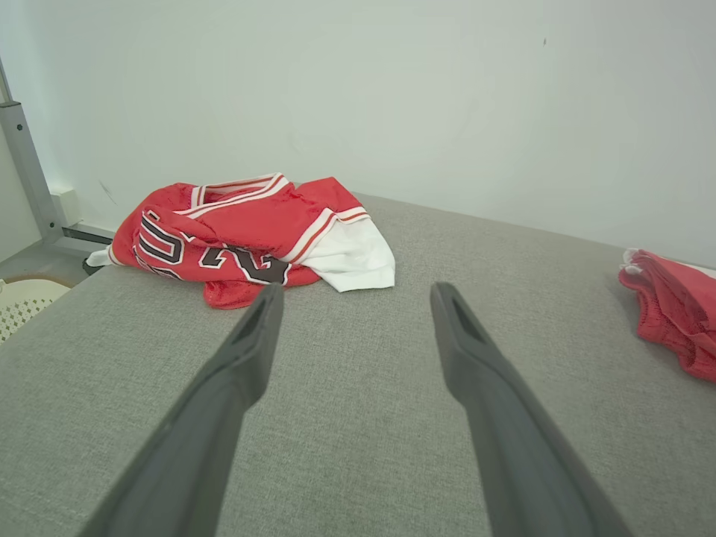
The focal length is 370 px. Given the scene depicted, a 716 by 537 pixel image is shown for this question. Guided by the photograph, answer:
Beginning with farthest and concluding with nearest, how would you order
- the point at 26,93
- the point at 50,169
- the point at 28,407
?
the point at 50,169, the point at 26,93, the point at 28,407

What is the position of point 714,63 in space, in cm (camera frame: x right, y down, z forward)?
(53.7, -31.0, 52.8)

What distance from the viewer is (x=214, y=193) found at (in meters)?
0.435

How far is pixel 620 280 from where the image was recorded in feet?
1.201

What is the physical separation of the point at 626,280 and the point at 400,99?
0.464m

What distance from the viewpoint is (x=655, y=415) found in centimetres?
25.3

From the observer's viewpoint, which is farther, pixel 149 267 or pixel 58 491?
pixel 149 267

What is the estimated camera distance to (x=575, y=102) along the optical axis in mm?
593

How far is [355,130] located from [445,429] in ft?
1.908

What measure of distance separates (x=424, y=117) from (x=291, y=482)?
24.21 inches

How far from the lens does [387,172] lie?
0.708m

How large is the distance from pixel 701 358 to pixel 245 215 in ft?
1.313

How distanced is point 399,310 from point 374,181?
45.8 centimetres

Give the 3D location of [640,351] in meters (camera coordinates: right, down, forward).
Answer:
(0.243, 0.071, 0.302)

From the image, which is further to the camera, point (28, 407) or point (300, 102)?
point (300, 102)

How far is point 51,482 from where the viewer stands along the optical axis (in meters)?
0.198

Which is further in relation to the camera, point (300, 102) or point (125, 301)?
point (300, 102)

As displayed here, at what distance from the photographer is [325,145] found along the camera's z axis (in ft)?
2.321

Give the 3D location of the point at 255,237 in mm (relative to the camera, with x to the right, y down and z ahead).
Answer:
(-90, -27, 319)

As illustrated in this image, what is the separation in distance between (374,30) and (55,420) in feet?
2.179

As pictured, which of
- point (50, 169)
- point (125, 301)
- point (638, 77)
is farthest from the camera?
point (50, 169)

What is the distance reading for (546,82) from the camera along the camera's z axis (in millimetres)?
589

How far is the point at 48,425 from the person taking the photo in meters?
0.220
